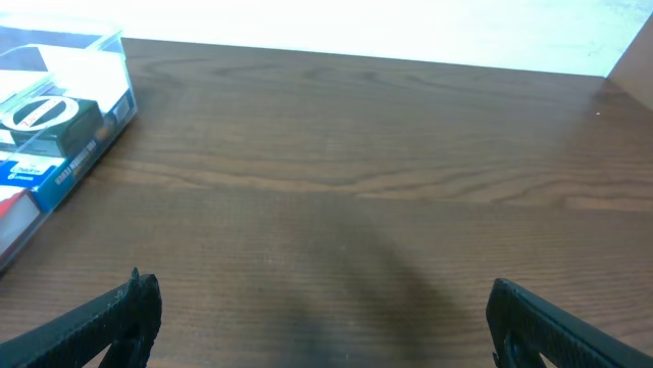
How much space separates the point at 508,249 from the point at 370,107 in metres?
0.25

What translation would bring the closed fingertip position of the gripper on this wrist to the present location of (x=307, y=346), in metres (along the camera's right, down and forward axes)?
(-0.010, 0.075, 0.127)

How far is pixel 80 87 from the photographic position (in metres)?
0.36

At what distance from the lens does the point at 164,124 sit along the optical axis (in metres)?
0.39

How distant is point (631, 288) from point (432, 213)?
0.559 feet

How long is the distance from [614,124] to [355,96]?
0.39 m

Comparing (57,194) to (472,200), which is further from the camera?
(472,200)

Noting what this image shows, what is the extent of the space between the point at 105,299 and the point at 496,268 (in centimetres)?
28.8

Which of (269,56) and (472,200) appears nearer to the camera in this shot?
(472,200)

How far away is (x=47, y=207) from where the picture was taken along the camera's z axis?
10.82 inches

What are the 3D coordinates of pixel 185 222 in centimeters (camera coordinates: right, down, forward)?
(-12.0, 3.5, 28.8)

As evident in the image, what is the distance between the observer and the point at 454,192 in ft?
1.13

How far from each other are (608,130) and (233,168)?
521 millimetres

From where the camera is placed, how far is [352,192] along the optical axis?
332 millimetres

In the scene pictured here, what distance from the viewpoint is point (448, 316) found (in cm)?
24.5

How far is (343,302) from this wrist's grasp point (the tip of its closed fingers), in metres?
0.16

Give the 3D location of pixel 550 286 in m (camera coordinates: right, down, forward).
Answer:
(0.188, 0.086, 0.271)

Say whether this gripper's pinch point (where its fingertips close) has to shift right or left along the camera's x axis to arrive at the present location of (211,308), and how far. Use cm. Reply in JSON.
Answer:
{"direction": "left", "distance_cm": 7.9}

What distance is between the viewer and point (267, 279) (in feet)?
0.84

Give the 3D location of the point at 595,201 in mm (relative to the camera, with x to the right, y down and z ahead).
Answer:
(293, 21, 353)

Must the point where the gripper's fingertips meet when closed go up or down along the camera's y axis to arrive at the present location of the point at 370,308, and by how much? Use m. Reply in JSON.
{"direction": "down", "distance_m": 0.058}

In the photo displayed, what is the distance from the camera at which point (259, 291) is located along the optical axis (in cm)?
24.7

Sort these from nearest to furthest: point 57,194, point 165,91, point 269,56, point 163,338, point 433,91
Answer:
point 163,338 → point 57,194 → point 165,91 → point 433,91 → point 269,56

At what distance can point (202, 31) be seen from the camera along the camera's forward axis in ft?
1.83

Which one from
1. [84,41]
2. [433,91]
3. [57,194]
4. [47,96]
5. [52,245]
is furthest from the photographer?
[433,91]

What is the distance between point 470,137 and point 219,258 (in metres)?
0.34

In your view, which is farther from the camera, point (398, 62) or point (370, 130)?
point (398, 62)
